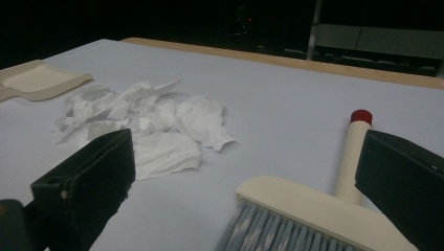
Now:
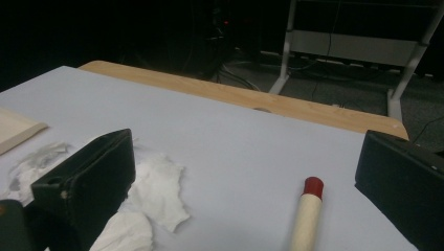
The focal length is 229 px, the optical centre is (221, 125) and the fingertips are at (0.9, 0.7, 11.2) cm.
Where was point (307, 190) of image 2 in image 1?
[355, 119]
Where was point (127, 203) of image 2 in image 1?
[172, 129]
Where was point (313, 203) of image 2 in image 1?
[363, 127]
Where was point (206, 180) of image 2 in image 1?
[248, 116]
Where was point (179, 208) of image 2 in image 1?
[223, 134]
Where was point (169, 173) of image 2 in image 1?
[211, 107]
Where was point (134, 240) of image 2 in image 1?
[182, 154]
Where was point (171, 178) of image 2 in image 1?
[213, 112]
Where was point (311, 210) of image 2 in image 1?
[362, 132]
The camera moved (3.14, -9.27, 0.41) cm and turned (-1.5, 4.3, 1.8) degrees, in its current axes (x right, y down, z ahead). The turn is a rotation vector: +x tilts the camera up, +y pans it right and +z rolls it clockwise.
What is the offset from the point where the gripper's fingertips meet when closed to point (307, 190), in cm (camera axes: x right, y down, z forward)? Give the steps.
In image 1: (355, 119)
Lens distortion: small
With the camera's turn undone = (355, 119) rotated by (1.5, -4.3, -1.8) degrees = (333, 110)
Parallax in y = 110 - 190 = -80 px
Pixels from centre = 110 - 125 = -15 px
Depth = (focal length · move down - pixels from centre · move ahead) / parallax = (229 · (-9.27) - (-15) · 0.41) / (-80) = (-2122.83 - (-6.15)) / (-80) = -2116.68 / (-80) = 26.5 cm
Right of the camera = (x - centre x) · depth / focal length = (307 - 221) · 26.5 / 229 = 10.0 cm
Down from the camera = (y - centre y) · depth / focal length = (190 - 125) · 26.5 / 229 = 7.5 cm
Offset = (right, down, depth) - fingertips = (10.0, 7.5, 26.5) - (0.9, 0.7, 11.2) = (9.1, 6.8, 15.3) cm
Between the fingers? no
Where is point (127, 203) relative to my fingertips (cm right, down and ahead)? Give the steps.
In image 1: (172, 129)
Lens distortion: small
With the camera's turn undone = (172, 129) rotated by (1.5, -4.3, -1.8) degrees = (154, 125)
Parallax in y = 125 - 203 = -78 px
Pixels from centre = 125 - 125 = 0 px
Depth = (focal length · move down - pixels from centre · move ahead) / parallax = (229 · (-9.27) - 0 · 0.41) / (-78) = (-2122.83 - 0) / (-78) = -2122.83 / (-78) = 27.2 cm
Right of the camera ≈ -11.3 cm
Down from the camera ≈ 9.4 cm
Offset = (right, down, depth) - fingertips = (-11.3, 9.4, 27.2) - (0.9, 0.7, 11.2) = (-12.2, 8.7, 16.0) cm
Between the fingers? no
